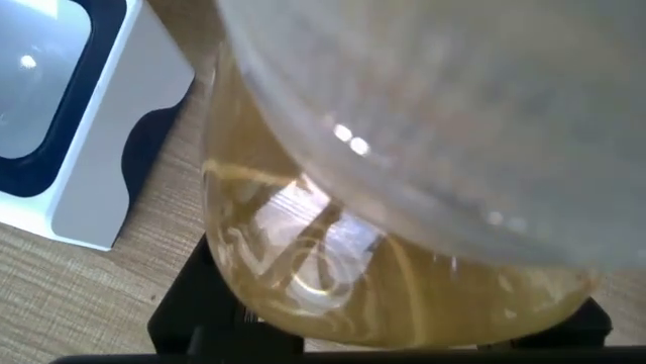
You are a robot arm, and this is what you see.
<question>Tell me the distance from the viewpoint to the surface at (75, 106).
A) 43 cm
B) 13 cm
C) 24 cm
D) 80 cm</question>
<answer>B</answer>
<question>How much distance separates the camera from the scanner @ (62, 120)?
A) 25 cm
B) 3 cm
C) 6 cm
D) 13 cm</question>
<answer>D</answer>
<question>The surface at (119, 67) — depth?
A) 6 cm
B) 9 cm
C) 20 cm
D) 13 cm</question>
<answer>D</answer>
